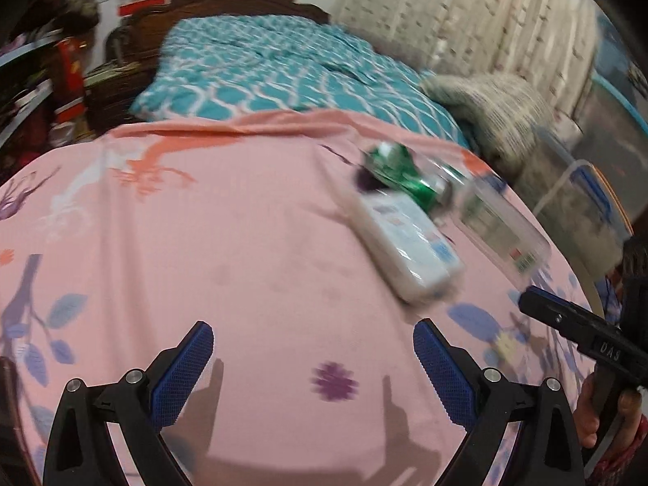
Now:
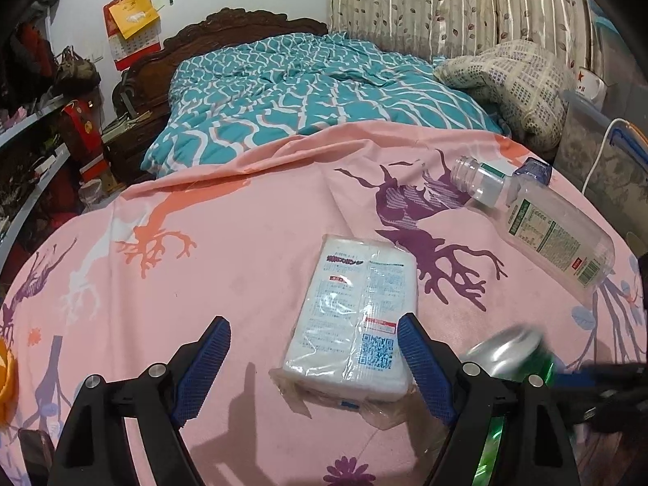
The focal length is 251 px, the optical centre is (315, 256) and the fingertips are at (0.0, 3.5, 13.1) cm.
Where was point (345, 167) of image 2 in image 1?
[329, 145]
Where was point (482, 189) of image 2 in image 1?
[444, 185]
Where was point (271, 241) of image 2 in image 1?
[265, 187]
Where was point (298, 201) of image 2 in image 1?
[289, 162]
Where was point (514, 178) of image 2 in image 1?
[472, 182]
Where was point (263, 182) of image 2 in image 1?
[257, 142]
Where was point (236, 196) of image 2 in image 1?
[231, 149]
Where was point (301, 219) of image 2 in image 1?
[292, 176]
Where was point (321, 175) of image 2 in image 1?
[310, 147]
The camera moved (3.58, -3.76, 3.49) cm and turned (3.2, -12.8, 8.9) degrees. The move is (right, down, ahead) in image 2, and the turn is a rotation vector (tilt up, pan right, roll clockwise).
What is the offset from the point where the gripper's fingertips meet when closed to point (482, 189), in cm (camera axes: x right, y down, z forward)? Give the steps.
Same point in image 1: (444, 185)
Lens distortion: too large to triangulate
Estimated depth ≈ 21.1 cm
Right of the camera ≈ 17.3 cm
Down from the camera ≈ -6.9 cm
Offset = (right, down, depth) − fingertips = (17.3, -6.9, 21.1) − (0.0, 3.5, 13.1) = (17.3, -10.4, 8.0) cm
Would closing now pinch that exact spot? no
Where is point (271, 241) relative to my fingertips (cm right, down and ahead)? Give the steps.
Same point in image 1: (265, 187)
Lens distortion: small
With the camera's turn undone = (265, 187) rotated by (-3.2, 12.8, -8.9) degrees = (313, 207)
Parallax in x = 313 − 271 = 42 px
Pixels from centre = 313 − 315 = -2 px
Depth = (focal length × move right − pixels from centre × move ahead) / parallax = (251 × 3.58 − (-2) × 3.49) / 42 = (898.58 − (-6.98)) / 42 = 905.56 / 42 = 21.6 cm
Right of the camera = (x − centre x) × depth / focal length = (271 − 315) × 21.6 / 251 = -3.8 cm
Down from the camera = (y − centre y) × depth / focal length = (241 − 256) × 21.6 / 251 = -1.3 cm
Offset = (right, down, depth) − fingertips = (-3.8, -1.3, 21.6) − (0.0, 3.5, 13.1) = (-3.8, -4.8, 8.5) cm
Would closing now pinch that exact spot? no
